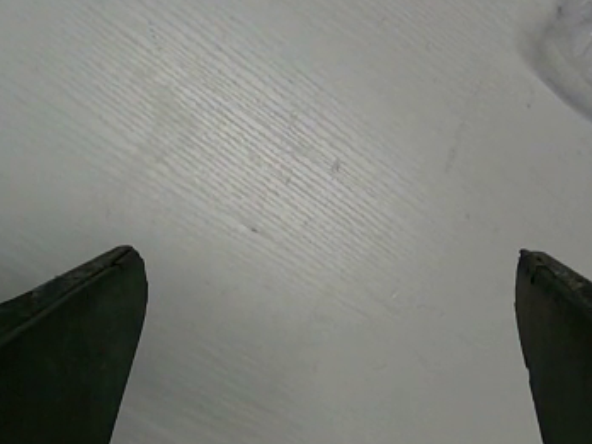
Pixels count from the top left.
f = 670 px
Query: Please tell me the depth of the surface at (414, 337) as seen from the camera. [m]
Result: I'd say 0.348 metres.
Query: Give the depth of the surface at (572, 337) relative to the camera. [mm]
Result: 107 millimetres or so.
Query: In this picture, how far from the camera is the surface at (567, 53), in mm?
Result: About 368 millimetres.
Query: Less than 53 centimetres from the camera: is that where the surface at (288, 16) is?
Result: yes
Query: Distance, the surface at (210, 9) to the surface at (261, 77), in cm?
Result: Straight line: 3.9 centimetres.
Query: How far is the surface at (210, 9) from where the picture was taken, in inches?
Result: It's about 12.4 inches away.
